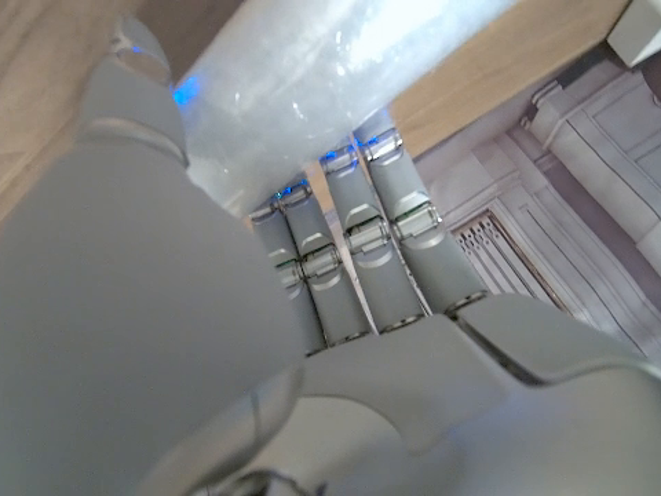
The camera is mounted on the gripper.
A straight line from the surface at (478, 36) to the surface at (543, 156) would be 20 centimetres long.
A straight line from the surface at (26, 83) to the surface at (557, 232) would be 51 centimetres long.
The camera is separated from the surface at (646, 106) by 39 centimetres.
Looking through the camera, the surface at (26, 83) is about 15 centimetres away.
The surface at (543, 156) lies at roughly 42 centimetres from the camera.
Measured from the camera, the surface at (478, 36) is 29 centimetres away.
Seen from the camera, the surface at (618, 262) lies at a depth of 38 centimetres.
